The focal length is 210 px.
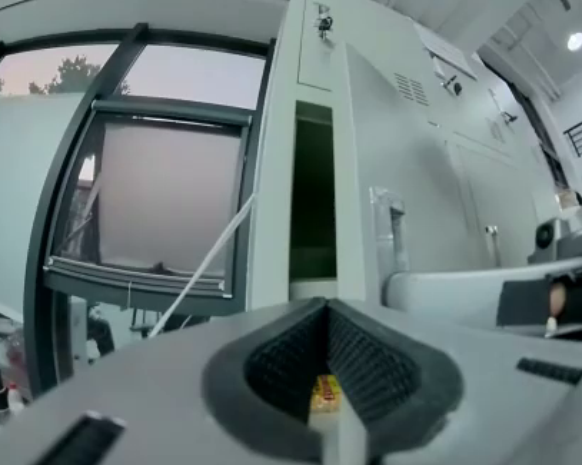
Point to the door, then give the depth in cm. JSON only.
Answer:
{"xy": [368, 228], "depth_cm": 11.5}

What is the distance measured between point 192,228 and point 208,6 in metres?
1.302

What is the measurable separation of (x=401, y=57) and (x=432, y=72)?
91 mm

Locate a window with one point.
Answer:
(143, 198)

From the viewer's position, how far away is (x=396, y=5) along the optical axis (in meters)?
0.896

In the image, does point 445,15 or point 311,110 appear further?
point 445,15

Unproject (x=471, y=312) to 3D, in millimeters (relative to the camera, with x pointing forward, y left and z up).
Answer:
(73, -74, -38)

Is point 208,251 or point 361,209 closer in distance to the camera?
point 361,209

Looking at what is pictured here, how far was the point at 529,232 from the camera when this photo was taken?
0.294 metres

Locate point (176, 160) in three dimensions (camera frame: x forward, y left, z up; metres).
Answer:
(0.970, 0.562, 0.324)

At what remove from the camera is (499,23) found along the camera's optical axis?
1.929 ft

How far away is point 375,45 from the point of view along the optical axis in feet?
0.962

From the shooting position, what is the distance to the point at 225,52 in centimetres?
112.4

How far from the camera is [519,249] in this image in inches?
10.81

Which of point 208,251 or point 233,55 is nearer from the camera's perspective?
point 208,251

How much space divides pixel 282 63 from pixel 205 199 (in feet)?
2.761

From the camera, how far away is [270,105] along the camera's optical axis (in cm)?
22.1

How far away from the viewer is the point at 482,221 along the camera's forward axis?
261mm

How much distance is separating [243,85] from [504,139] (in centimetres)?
130.0
